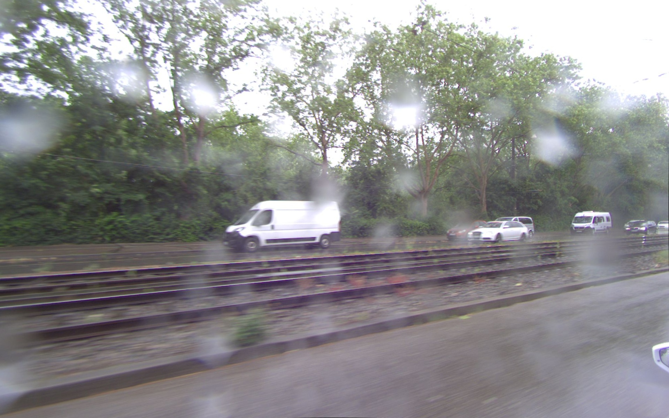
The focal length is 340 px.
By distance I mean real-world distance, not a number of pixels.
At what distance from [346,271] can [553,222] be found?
46.6m

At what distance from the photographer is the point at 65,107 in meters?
17.2

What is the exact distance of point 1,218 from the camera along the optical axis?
15.8 m

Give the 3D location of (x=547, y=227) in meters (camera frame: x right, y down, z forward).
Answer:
(26.69, 1.97, 43.60)

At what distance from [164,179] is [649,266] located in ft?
69.0

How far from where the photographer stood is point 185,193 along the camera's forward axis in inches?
804

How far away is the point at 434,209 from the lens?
38.4 m

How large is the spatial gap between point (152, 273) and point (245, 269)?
7.53ft

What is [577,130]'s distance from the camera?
154ft

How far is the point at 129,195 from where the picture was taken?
1786cm

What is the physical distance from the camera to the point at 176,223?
65.1ft

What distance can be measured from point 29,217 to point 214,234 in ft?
28.2

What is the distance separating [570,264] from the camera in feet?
33.3

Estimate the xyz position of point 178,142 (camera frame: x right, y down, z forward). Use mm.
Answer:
(-9088, -3773, 19624)

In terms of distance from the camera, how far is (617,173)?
5626 centimetres

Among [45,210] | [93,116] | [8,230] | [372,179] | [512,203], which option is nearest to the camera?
[8,230]

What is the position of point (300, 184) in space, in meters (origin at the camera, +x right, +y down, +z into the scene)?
(-2.74, -1.94, 25.65)

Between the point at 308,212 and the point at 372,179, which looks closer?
the point at 308,212

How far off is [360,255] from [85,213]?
14.8 metres

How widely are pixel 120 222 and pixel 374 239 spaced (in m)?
14.9

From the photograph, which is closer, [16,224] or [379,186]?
[16,224]

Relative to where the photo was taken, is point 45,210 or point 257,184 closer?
point 45,210

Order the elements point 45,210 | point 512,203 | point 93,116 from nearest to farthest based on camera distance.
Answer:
point 45,210
point 93,116
point 512,203
